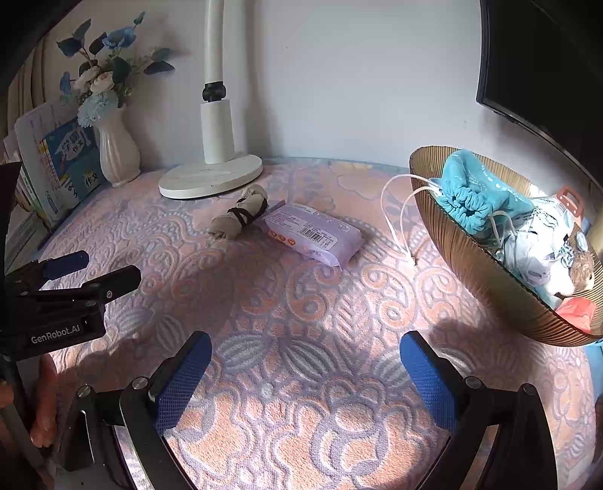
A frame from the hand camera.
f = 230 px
For point <375, 170> versus point <456, 184>, the deeper object is point <375, 170>.
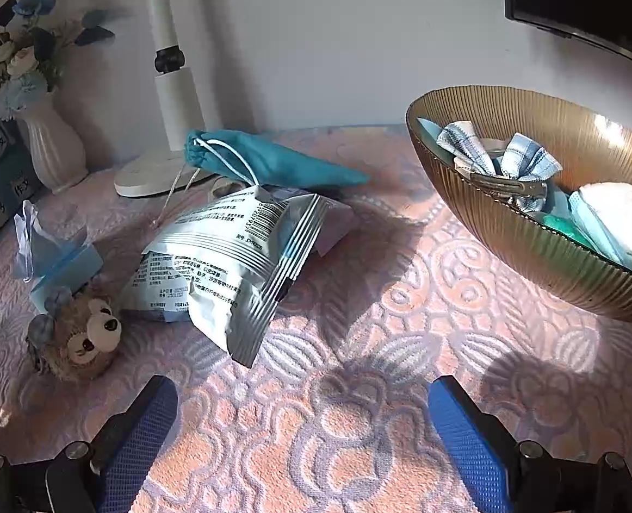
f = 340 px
For point <354, 0> versus point <230, 444>, the deeper object is point <354, 0>.
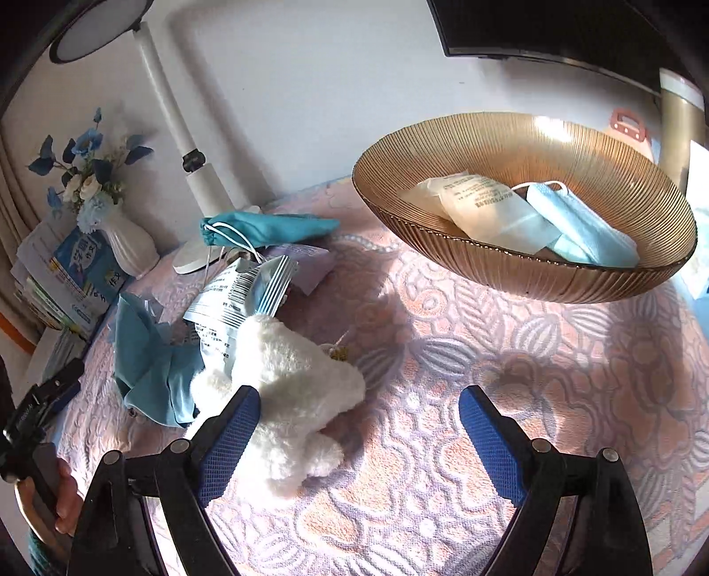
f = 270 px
For point <504, 505> versus point <528, 357>, the deeper object is point <528, 357>.
